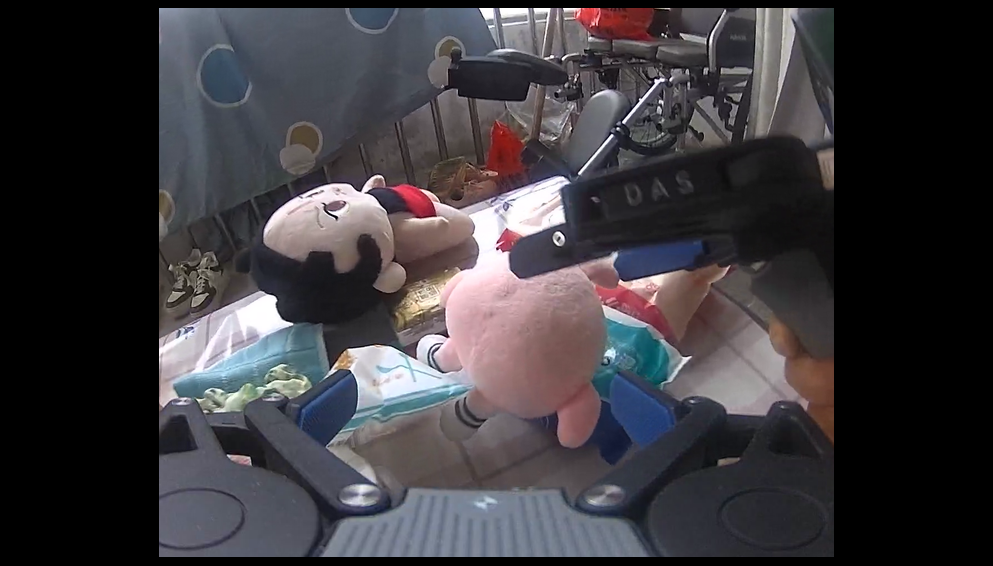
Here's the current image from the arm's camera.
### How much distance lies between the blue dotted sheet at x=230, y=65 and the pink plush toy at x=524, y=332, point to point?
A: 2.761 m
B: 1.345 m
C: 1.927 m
B

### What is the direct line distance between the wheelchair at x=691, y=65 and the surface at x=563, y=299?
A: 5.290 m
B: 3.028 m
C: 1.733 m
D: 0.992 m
D

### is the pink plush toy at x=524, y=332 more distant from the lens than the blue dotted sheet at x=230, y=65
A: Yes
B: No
B

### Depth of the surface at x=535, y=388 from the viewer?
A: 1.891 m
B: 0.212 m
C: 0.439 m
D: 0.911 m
B

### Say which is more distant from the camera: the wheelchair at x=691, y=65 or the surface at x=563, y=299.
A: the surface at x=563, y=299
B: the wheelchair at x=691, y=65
B

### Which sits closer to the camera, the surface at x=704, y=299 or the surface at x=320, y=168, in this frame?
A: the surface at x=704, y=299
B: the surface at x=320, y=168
A

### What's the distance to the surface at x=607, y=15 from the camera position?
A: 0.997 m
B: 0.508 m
A

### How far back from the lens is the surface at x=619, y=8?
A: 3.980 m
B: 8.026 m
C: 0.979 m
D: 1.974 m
C

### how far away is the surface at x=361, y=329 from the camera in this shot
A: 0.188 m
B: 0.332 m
B

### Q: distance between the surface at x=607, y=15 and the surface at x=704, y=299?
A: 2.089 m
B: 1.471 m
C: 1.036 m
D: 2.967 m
C

